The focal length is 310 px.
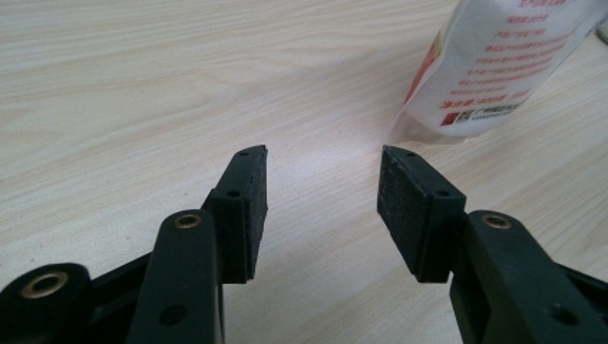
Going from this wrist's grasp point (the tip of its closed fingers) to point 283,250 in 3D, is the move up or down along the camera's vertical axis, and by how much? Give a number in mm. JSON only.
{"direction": "down", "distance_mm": 32}

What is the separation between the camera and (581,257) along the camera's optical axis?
0.508 feet

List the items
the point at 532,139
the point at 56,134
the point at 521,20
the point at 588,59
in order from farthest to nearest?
the point at 588,59 > the point at 532,139 > the point at 56,134 > the point at 521,20

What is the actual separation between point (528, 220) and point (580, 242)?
1.07 inches

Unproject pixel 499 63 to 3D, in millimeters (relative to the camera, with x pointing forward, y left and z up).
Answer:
(126, -80, 44)

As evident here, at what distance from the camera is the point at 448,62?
12.3 cm

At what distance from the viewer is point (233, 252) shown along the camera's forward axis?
0.081m

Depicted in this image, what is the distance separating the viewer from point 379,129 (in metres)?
0.182

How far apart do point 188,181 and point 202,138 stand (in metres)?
0.026

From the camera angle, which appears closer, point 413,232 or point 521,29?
point 413,232

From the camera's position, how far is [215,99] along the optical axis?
176mm

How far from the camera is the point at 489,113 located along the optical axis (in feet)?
0.539

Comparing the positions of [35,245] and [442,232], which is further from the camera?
[35,245]

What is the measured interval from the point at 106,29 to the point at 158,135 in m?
0.094

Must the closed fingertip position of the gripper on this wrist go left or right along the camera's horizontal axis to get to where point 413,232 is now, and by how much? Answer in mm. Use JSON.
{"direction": "right", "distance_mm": 20}

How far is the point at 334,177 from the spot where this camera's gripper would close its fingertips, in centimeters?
4.8

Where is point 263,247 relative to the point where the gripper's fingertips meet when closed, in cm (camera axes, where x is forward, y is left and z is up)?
(2.4, 2.7, -3.1)

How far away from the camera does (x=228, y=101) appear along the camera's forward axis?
0.177 m

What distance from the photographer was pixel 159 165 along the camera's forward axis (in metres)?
0.149

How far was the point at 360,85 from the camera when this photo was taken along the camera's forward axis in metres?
0.199

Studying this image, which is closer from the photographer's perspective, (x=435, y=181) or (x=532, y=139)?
(x=435, y=181)

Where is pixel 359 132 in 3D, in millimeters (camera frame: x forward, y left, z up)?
(178, -32, 23)

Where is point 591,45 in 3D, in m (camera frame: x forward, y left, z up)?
(0.270, -0.250, 0.111)

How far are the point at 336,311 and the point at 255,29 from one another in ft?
0.608

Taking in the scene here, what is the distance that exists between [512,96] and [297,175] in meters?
0.115

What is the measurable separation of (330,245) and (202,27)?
0.167 metres

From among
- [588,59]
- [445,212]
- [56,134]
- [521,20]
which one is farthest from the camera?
[588,59]
